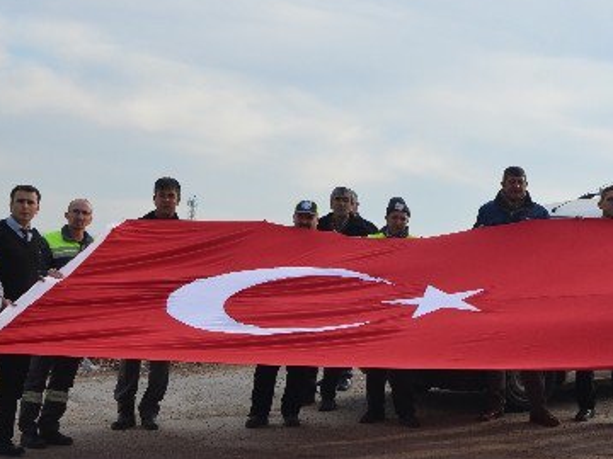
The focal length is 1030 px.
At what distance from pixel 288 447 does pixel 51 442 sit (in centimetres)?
186

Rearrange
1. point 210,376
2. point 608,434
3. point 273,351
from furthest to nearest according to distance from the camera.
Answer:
point 210,376 > point 608,434 > point 273,351

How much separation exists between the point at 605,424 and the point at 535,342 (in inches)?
105

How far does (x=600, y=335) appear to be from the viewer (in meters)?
6.88

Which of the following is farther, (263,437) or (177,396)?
(177,396)

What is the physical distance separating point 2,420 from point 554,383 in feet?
16.3

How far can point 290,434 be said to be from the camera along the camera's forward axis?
8.67 meters

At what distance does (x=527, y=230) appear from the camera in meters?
8.10

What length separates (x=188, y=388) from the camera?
41.3 ft

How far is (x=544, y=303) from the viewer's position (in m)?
7.29

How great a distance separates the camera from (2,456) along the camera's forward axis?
7.76m

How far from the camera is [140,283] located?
793 cm

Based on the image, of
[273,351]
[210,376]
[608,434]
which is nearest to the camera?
[273,351]

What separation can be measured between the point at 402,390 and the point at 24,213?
3.47 m

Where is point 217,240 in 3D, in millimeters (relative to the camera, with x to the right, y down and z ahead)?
(-715, 92, 8423)

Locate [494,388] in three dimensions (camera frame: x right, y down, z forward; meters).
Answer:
(1.71, 1.45, 9.27)

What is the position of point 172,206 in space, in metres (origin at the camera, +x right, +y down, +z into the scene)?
(-1.12, -0.19, 8.88)

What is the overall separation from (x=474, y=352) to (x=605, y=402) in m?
4.60

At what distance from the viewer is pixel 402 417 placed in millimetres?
9036

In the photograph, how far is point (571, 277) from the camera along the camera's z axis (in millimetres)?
7489

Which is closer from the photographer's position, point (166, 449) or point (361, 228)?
point (166, 449)

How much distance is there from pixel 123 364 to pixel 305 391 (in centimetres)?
175

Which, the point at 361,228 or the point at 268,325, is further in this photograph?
the point at 361,228
